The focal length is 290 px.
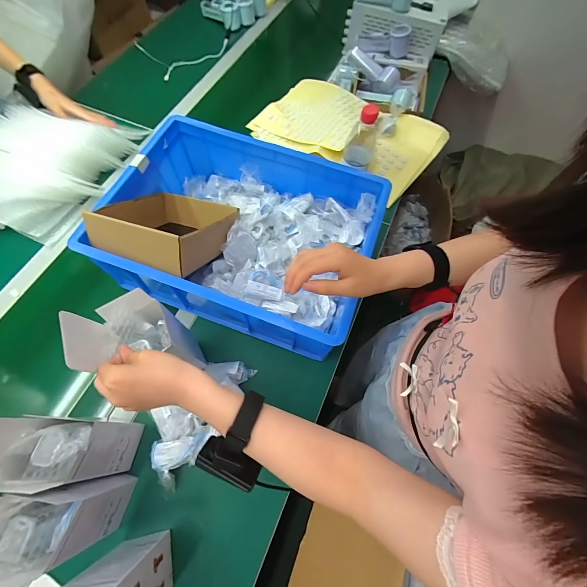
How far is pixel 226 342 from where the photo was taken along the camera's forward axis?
58.3 cm

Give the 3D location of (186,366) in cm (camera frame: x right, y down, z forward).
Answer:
(-12.0, 8.1, 32.8)

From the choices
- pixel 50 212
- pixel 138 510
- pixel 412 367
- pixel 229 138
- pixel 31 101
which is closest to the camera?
pixel 412 367

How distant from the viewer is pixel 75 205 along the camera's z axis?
68.8 cm

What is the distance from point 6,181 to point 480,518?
876 millimetres

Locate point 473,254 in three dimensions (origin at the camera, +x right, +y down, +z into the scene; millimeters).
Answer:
(219, -47, 356)

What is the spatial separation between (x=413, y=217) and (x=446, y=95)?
481 mm

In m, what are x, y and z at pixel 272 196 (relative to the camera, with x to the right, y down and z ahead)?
(-0.046, -0.212, 0.640)

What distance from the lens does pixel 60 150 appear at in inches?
24.48

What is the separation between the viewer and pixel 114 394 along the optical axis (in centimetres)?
30.2

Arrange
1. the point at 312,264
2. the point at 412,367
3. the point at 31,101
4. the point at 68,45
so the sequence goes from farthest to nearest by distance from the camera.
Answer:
the point at 68,45
the point at 31,101
the point at 412,367
the point at 312,264

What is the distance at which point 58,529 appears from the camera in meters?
0.34

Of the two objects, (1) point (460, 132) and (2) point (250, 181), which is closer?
(2) point (250, 181)

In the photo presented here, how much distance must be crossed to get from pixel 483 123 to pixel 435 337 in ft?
4.37

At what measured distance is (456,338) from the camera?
0.861 ft

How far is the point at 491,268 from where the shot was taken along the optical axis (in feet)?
0.87

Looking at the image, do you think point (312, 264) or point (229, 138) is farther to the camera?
point (229, 138)

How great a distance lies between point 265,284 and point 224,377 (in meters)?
0.19

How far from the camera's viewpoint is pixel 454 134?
1.22 meters

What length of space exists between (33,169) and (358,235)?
678 mm

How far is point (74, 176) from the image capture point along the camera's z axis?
2.152ft

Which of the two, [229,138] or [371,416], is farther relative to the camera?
[229,138]

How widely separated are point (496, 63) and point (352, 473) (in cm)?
138.3
